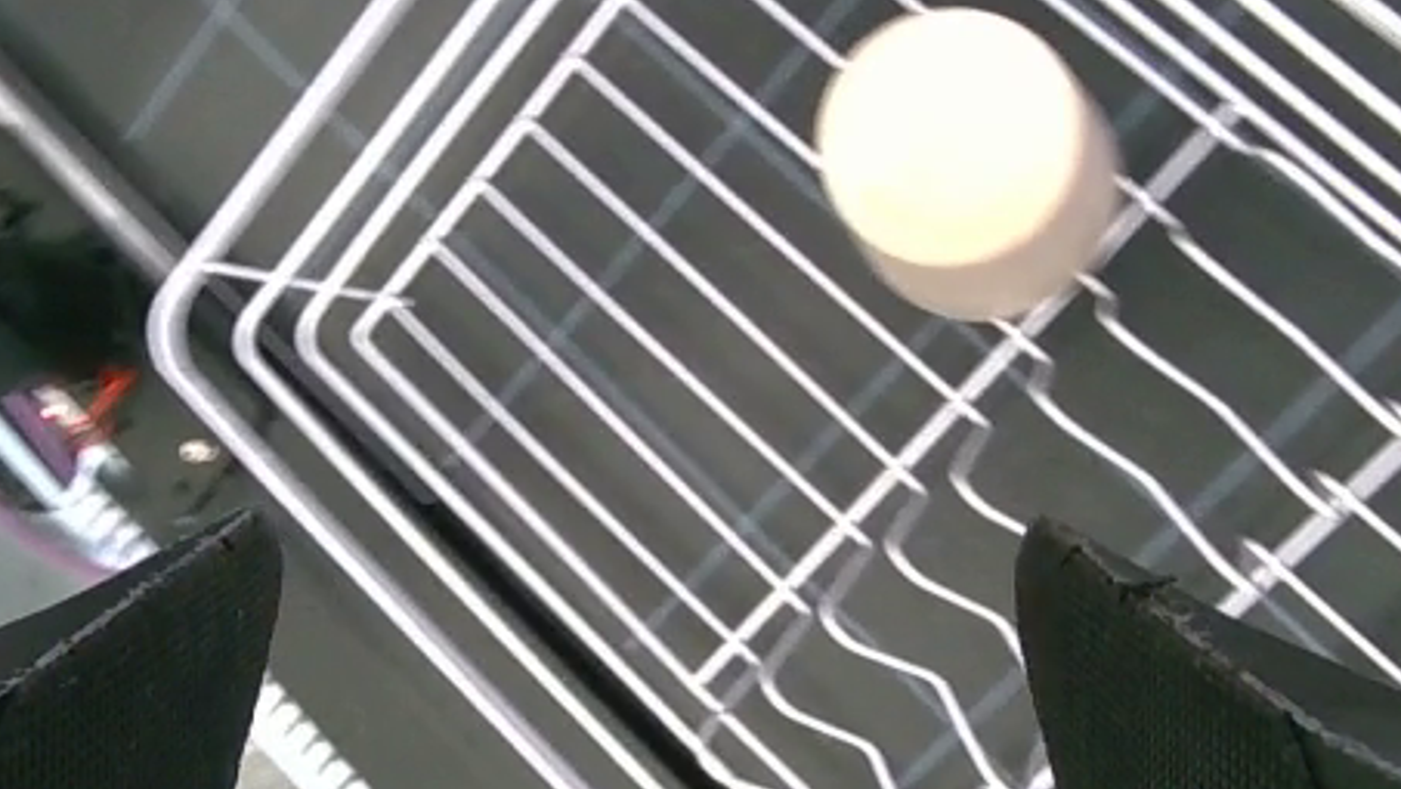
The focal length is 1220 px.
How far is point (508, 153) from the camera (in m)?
0.480
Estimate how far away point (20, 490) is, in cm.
55.5
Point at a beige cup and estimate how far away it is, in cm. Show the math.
Pixel: (966, 162)
Edge pixels: (855, 238), (1081, 87)
Span in the image = sqrt((1081 - 855)^2 + (238 - 87)^2) = 272 px
True span ≈ 6.1 cm
Depth = focal length * true span / span in the image = 1220 * 6.1 / 272 = 27.4 cm
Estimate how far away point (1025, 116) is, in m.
0.276
